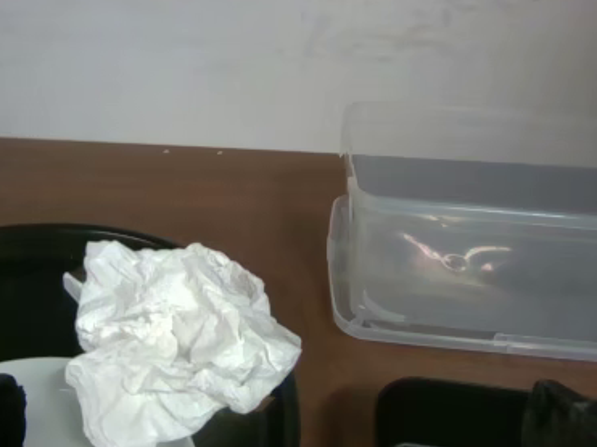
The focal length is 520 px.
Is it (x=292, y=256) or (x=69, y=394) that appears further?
(x=292, y=256)

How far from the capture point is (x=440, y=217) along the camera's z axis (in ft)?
0.993

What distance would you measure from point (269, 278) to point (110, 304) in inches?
5.74

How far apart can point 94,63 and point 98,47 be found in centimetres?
2.0

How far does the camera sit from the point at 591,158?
1.545 feet

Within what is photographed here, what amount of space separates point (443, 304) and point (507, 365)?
0.054m

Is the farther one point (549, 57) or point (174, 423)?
point (549, 57)

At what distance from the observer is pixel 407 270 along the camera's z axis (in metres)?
0.333

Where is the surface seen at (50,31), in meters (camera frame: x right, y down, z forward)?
(-0.274, -0.212, 0.555)

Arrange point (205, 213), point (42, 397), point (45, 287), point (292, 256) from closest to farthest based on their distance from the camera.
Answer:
point (42, 397)
point (45, 287)
point (292, 256)
point (205, 213)

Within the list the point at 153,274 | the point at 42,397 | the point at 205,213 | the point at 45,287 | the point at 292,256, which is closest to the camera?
the point at 42,397

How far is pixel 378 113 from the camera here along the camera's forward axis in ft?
1.477

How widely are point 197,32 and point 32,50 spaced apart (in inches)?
7.48

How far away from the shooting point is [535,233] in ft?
0.996

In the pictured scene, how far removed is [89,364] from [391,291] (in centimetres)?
18.9

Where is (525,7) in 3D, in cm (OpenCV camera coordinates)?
(23.2, -22.3, 54.2)

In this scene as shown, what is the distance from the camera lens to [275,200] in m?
0.521

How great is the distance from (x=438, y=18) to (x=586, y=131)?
191mm

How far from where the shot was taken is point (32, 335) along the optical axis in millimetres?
331

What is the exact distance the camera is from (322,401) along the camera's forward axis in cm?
30.8

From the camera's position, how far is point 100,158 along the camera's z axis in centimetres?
58.2

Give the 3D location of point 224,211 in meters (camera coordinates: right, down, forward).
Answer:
(-0.071, -0.012, 0.496)

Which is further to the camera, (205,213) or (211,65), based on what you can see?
(211,65)
